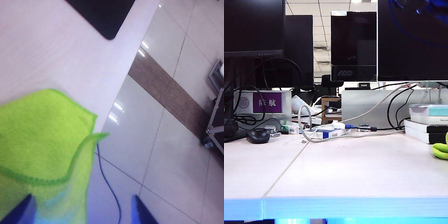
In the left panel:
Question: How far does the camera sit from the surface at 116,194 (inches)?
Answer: Approximately 45.7 inches.

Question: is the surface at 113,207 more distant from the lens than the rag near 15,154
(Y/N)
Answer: Y.

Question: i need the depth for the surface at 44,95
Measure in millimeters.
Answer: That's 243 millimeters.

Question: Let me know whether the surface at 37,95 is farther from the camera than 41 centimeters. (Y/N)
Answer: N.

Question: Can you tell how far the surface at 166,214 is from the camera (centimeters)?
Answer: Around 135.2 centimeters.

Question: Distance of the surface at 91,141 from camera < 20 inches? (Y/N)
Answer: Y.

